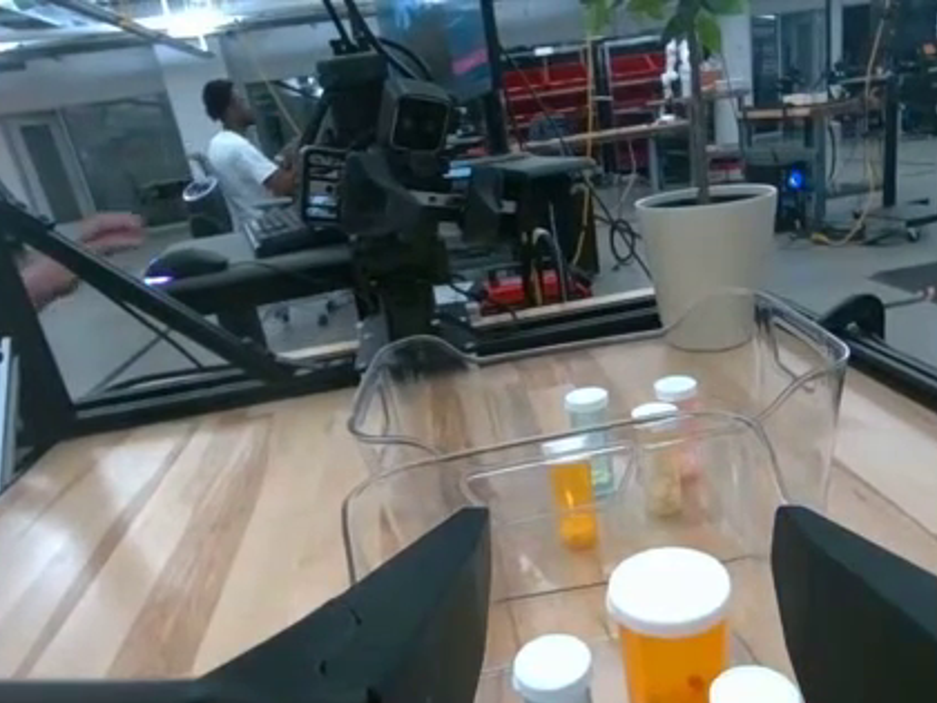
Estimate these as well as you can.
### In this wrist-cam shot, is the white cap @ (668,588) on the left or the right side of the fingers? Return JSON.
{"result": "right"}

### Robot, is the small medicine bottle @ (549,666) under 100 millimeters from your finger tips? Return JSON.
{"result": false}

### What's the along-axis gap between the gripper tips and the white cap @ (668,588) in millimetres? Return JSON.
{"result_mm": 130}

